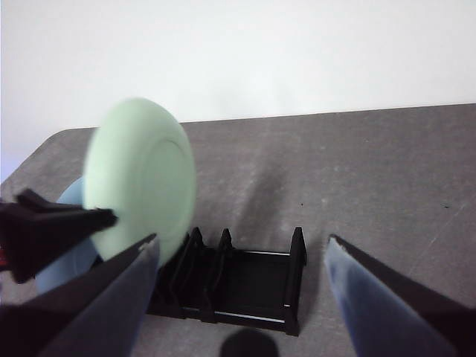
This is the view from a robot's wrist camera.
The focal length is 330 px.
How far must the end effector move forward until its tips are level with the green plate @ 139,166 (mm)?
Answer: 209 millimetres
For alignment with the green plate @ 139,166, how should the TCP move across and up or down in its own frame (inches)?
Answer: left by 4.2 inches, then down by 1.6 inches
